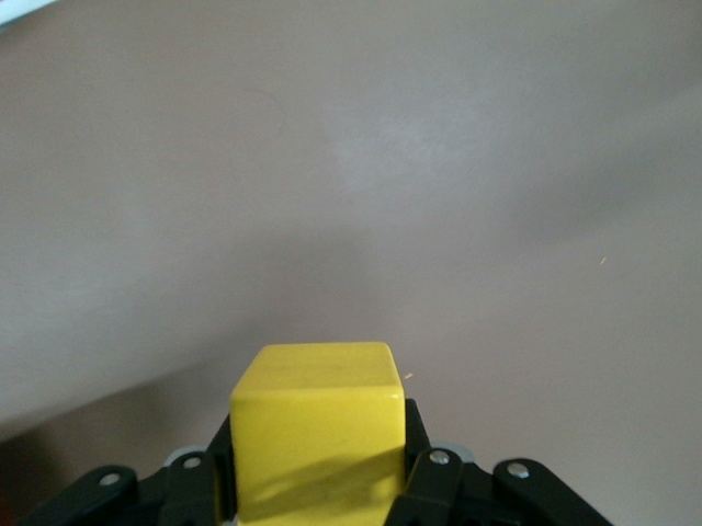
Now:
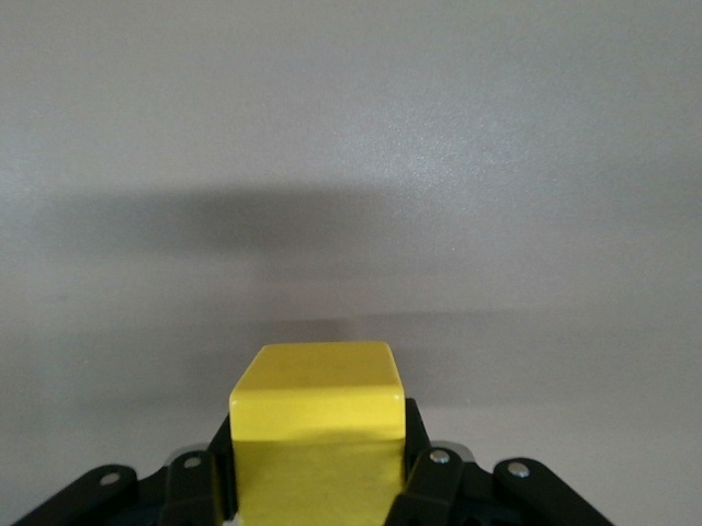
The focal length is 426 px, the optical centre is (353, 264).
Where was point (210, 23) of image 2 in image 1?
[403, 90]
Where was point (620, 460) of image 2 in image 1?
[643, 215]
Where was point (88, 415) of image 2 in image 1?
[398, 280]
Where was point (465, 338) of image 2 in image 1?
[552, 183]
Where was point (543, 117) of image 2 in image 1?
[551, 76]
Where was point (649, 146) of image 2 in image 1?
[600, 70]
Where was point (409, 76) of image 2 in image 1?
[490, 81]
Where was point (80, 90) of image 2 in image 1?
[358, 137]
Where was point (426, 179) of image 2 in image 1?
[511, 120]
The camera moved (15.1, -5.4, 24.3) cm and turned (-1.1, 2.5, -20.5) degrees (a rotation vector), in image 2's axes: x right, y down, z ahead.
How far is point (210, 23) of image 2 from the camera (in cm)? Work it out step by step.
Same point in image 1: (403, 90)
Lens distortion: small
Without the rotation = (403, 90) rotated by (1.1, -2.5, 20.5) degrees = (444, 107)
Parallax in x = 444 - 210 = 234 px
Pixels from centre = 444 - 353 = 91 px
Depth = (focal length * move right - pixels from centre * move ahead) / parallax = (426 * 15.1 - 91 * 24.3) / 234 = (6432.6 - 2211.3) / 234 = 4221.3 / 234 = 18.0 cm
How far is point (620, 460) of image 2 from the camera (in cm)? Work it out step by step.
Same point in image 1: (643, 215)
Lens distortion: small
Without the rotation = (643, 215) rotated by (1.1, -2.5, 20.5) degrees = (617, 307)
Parallax in y = 307 - 460 = -153 px
Pixels from centre = 307 - 264 = 43 px
Depth = (focal length * move down - pixels from centre * move ahead) / parallax = (426 * (-5.4) - 43 * 24.3) / (-153) = (-2300.4 - 1044.9) / (-153) = -3345.3 / (-153) = 21.9 cm
